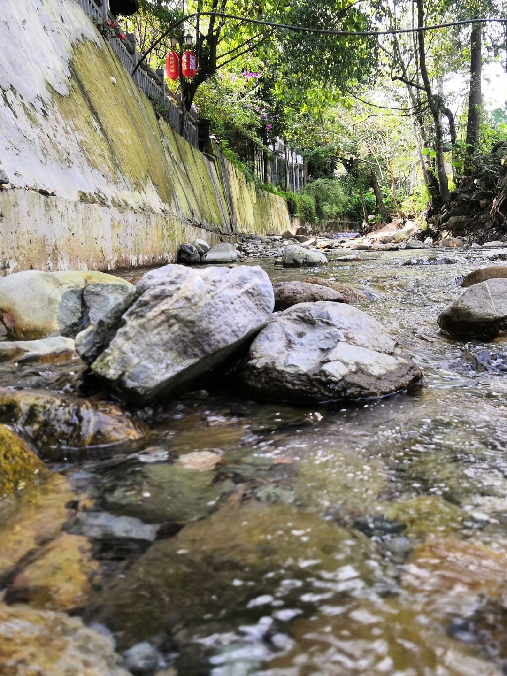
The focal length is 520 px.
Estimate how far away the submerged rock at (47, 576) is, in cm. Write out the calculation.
Edges: (16, 574), (98, 574)
Actual size ≈ 17.3 cm
Size in the image = 98 - 16 = 82 px
Depth = focal length × actual size / size in the image = 520 × 17.3 / 82 = 109.7 cm
